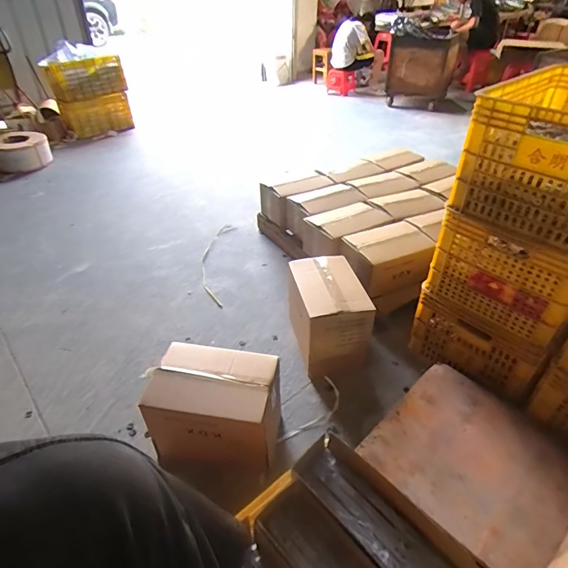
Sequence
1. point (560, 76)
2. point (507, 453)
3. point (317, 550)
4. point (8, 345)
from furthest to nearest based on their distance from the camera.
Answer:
1. point (8, 345)
2. point (560, 76)
3. point (507, 453)
4. point (317, 550)

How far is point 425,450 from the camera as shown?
106.0cm

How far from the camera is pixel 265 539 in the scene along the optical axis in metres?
0.584

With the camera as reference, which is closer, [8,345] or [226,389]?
[226,389]

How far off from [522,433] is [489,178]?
727 millimetres

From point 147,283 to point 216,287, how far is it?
31.7 centimetres

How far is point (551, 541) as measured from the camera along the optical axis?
2.946 feet

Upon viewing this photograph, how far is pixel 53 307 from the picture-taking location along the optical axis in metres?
1.629

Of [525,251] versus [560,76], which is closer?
[525,251]

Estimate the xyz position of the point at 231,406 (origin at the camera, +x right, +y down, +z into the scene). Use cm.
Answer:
(-12.9, 30.3, 97.4)

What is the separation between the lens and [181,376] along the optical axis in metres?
1.037

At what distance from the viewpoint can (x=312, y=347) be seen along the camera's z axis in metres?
1.337

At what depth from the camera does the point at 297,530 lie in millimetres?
616

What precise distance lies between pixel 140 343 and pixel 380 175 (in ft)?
4.798

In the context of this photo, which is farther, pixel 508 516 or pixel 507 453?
pixel 507 453

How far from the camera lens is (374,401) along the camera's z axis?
1.350 m

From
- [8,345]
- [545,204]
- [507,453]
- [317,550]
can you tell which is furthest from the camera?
[8,345]

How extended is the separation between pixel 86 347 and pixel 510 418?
1465 millimetres

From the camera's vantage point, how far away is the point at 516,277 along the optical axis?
3.527 feet

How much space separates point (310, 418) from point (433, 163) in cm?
159.2

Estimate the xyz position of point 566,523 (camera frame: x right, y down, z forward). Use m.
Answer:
(0.666, 0.562, 0.929)

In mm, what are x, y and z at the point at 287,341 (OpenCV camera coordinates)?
(14, 223, 1524)

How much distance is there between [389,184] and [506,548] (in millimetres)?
1643
